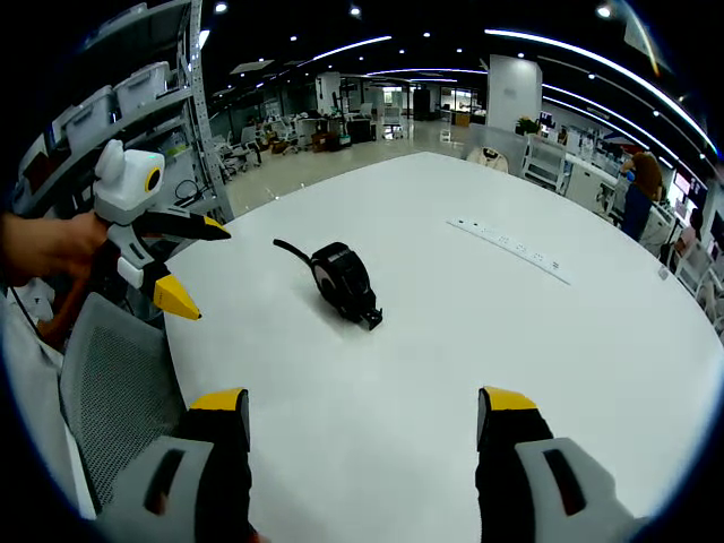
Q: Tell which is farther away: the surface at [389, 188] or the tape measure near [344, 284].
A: the surface at [389, 188]
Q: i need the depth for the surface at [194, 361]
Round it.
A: 26 centimetres
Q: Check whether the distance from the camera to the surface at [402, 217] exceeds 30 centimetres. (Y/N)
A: Y
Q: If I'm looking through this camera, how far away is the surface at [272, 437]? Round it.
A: 20 centimetres
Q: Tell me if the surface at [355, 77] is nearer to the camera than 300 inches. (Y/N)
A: Y
